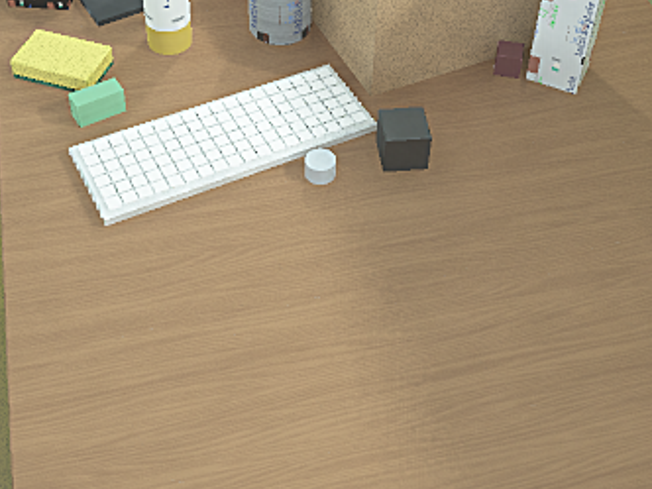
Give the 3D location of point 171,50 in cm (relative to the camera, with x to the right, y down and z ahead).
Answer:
(-20.8, -26.2, 141.8)

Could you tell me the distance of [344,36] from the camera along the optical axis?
1393 mm

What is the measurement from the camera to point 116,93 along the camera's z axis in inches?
52.03

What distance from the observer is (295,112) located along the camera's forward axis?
4.369 ft

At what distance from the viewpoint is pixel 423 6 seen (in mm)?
1303

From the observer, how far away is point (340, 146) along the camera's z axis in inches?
51.94

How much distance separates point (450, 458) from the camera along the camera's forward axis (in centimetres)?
105.0

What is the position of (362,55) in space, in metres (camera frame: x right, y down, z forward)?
(0.047, -0.244, 1.361)

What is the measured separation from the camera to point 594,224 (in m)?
1.246

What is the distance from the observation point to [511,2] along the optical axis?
1.372 metres

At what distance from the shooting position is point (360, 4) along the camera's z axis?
1312 millimetres
